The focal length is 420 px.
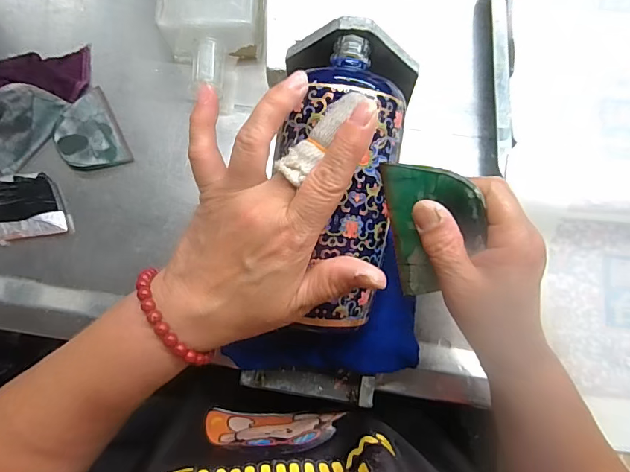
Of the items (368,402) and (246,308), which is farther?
(368,402)

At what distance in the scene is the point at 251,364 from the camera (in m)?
0.320

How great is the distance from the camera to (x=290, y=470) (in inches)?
10.38

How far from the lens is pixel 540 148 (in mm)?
370

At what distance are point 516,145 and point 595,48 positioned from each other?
5.35 inches

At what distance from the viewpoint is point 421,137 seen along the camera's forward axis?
40.0cm

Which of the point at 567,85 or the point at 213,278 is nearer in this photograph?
the point at 213,278

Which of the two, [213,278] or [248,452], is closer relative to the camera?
[213,278]

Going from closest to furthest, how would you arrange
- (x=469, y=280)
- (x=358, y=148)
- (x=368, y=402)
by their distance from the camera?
(x=358, y=148), (x=469, y=280), (x=368, y=402)

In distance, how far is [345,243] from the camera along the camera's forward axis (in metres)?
0.259

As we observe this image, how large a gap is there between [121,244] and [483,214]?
308mm

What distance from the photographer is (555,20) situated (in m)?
0.405

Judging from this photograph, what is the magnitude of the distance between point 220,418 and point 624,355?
1.094ft

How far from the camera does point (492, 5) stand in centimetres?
39.4

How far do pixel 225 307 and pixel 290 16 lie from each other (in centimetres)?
27.5

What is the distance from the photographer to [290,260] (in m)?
0.224

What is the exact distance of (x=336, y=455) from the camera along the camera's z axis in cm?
28.1

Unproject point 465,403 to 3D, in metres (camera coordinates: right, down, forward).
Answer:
(0.120, 0.133, 0.338)

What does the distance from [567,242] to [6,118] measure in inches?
20.11

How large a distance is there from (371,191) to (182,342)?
0.140 meters

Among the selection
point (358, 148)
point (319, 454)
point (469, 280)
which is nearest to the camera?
point (358, 148)

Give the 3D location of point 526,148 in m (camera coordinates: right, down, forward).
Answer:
(0.184, -0.076, 0.370)

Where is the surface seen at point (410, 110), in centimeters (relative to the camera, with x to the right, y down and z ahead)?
(9.1, -11.9, 40.3)
